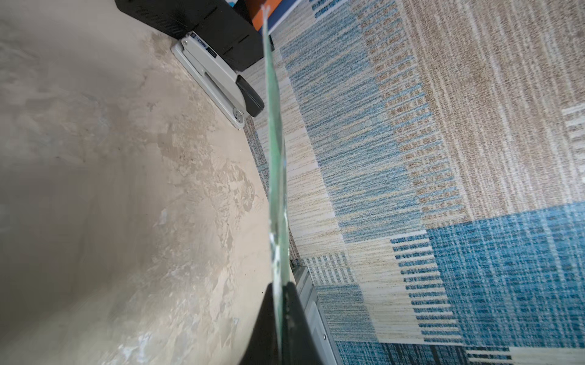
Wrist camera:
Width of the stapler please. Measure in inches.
2.0 inches.
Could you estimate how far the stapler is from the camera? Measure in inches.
13.2 inches.
